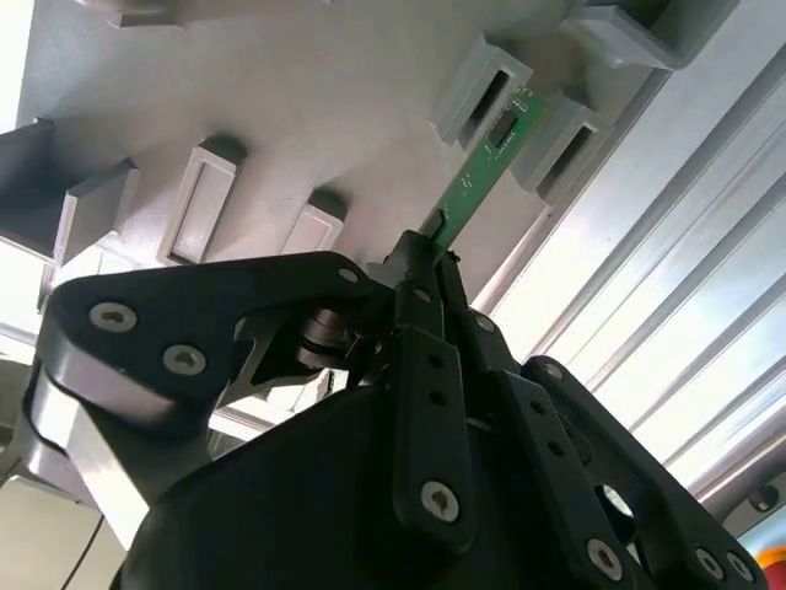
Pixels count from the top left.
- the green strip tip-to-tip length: 2.1 in
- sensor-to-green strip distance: 6.0 in
